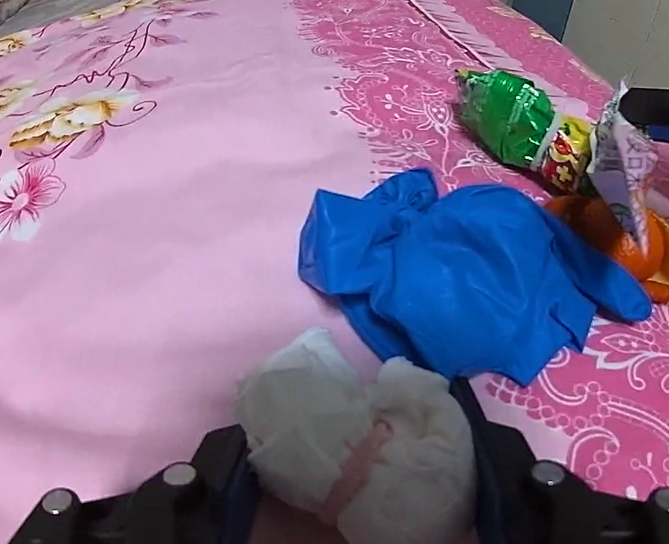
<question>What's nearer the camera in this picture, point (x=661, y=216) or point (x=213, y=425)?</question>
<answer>The nearer to the camera, of point (x=661, y=216) and point (x=213, y=425), is point (x=213, y=425).</answer>
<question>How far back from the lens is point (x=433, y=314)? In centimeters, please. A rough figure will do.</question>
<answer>The estimated depth of point (x=433, y=314) from the camera is 12 centimeters.</answer>
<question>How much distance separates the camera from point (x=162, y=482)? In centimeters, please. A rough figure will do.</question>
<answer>The camera is separated from point (x=162, y=482) by 7 centimeters.</answer>
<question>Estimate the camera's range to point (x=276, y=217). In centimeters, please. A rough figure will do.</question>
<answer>The range from the camera to point (x=276, y=217) is 17 centimeters.</answer>
